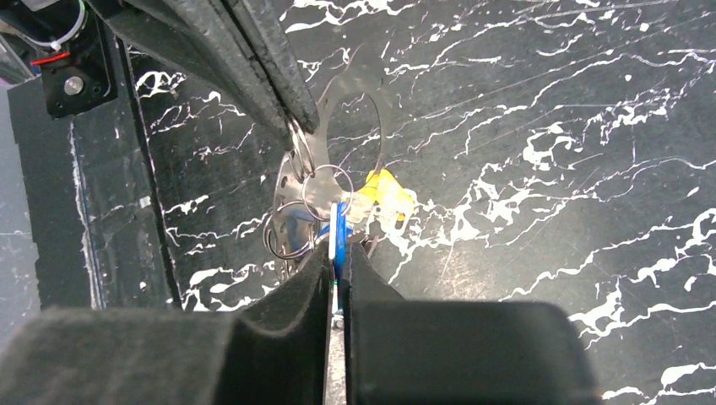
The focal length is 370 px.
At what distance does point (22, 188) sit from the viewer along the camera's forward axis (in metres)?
0.347

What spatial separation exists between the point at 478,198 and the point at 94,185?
34.8cm

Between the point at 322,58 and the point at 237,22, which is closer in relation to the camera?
the point at 237,22

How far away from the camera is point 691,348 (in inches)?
9.97

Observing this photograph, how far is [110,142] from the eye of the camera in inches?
13.76

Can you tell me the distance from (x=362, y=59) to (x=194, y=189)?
0.624 ft

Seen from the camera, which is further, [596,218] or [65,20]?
[65,20]

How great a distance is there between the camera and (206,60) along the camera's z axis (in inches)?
4.22

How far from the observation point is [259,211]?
31.3 cm

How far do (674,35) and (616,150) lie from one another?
0.113 meters

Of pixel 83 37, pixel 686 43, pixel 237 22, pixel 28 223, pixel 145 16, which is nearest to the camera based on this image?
pixel 237 22

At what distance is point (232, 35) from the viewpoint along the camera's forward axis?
91 mm

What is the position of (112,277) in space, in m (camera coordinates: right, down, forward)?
(-0.216, 0.062, 0.319)

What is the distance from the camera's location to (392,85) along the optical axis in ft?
1.053

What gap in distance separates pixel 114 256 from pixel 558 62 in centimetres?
42.0

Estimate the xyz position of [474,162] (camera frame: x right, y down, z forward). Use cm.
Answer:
(9.4, -3.6, 29.8)

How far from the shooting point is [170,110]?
0.344 meters

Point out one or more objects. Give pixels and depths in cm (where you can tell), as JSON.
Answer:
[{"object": "keyring", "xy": [360, 83]}, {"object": "blue-headed key", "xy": [340, 226]}, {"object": "yellow-headed key", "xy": [385, 199], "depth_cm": 29.9}]
